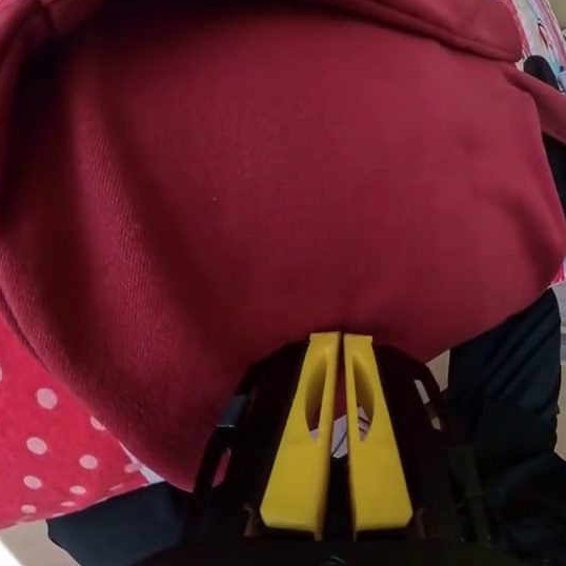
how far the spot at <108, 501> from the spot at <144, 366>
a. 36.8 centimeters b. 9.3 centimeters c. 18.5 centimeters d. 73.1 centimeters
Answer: b. 9.3 centimeters
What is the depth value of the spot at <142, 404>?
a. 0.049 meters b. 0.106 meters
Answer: b. 0.106 meters
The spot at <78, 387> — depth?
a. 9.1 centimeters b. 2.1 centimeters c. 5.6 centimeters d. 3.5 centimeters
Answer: a. 9.1 centimeters
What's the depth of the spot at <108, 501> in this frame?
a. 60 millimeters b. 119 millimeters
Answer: b. 119 millimeters
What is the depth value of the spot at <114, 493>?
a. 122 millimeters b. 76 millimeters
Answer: a. 122 millimeters
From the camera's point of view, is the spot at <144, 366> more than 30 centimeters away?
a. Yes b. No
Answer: b. No
